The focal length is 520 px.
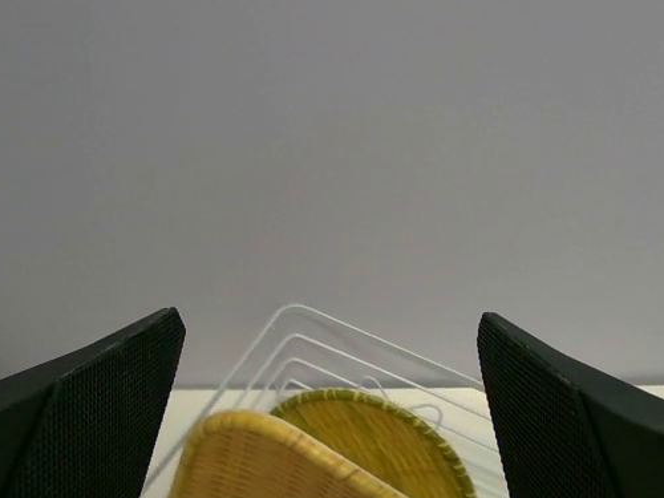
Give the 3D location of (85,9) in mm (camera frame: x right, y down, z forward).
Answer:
(-150, -146, 321)

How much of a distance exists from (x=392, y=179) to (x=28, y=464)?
36.4 cm

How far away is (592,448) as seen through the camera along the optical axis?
7.6 cm

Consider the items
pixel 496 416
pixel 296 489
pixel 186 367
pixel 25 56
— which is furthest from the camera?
pixel 186 367

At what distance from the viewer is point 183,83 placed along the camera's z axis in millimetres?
355

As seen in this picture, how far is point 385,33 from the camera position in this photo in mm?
347

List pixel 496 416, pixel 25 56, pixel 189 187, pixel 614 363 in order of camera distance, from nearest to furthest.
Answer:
pixel 496 416 < pixel 25 56 < pixel 189 187 < pixel 614 363

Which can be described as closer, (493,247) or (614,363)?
(493,247)

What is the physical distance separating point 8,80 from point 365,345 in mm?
381

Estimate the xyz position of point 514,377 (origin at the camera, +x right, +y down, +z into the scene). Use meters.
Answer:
(0.040, 0.028, 0.113)

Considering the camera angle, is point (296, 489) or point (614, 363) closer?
point (296, 489)

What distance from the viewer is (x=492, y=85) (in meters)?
0.377

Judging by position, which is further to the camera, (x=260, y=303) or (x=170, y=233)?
(x=260, y=303)

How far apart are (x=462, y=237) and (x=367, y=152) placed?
5.03 inches

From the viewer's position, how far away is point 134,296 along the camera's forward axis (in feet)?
1.532

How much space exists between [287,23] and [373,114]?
3.48 inches

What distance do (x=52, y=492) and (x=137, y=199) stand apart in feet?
1.134

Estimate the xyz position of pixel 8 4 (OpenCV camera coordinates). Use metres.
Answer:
(-0.194, -0.146, 0.316)

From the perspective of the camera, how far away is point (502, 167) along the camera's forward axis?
42.3cm

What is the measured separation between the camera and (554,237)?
475 millimetres

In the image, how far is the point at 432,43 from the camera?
354mm

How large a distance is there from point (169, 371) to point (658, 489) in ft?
0.381

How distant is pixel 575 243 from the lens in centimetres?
48.3
